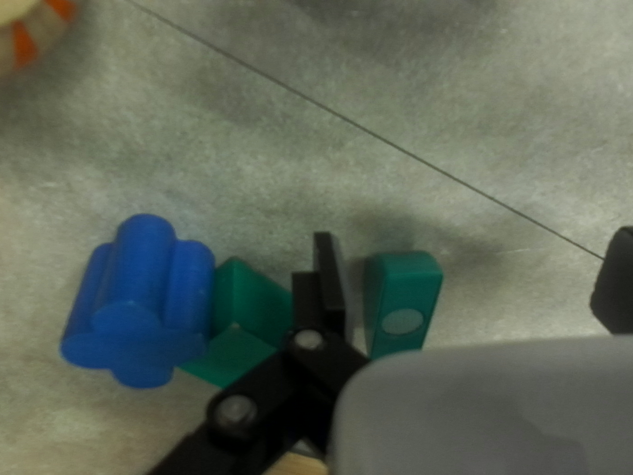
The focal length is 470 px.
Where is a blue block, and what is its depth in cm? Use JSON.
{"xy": [138, 323], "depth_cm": 14.3}
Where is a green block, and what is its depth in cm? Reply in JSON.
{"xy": [402, 279], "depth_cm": 16.0}
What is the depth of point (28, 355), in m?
0.216
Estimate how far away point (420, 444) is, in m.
0.068
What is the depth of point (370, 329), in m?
0.184
